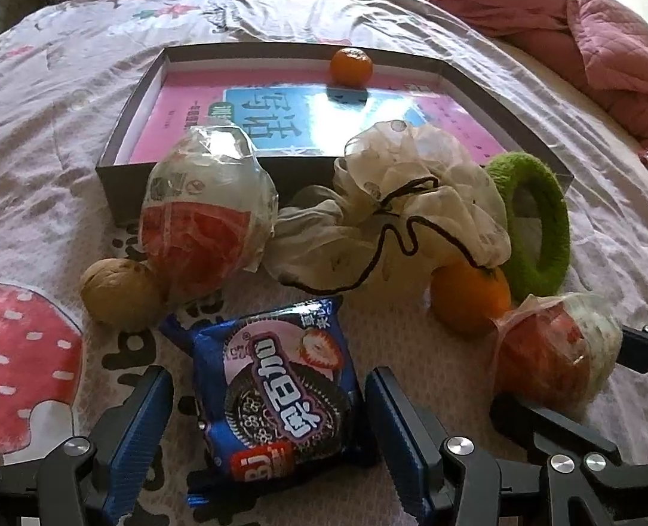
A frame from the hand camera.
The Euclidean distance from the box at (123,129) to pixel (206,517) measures 21 centimetres.
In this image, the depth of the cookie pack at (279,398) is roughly 11 centimetres.
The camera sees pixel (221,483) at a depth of 10 centimetres.
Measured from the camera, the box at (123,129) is 19 centimetres away.
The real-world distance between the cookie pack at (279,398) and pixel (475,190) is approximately 12 centimetres.
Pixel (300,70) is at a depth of 33 centimetres.
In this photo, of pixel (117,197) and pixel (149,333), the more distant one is pixel (117,197).
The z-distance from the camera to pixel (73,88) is 27 centimetres.
